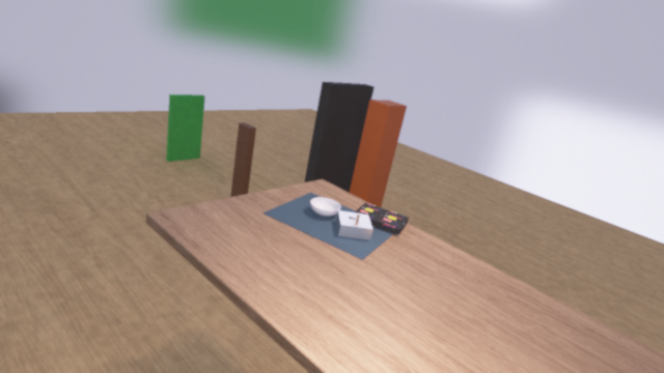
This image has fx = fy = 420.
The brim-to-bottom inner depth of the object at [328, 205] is 2.6 centimetres.
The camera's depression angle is 21 degrees.
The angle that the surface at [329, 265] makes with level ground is 0 degrees.
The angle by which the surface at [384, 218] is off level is 1 degree.
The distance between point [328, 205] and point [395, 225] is 20.1 centimetres.
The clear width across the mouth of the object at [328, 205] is 8.2 centimetres.
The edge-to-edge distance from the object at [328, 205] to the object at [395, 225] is 3.9 centimetres.
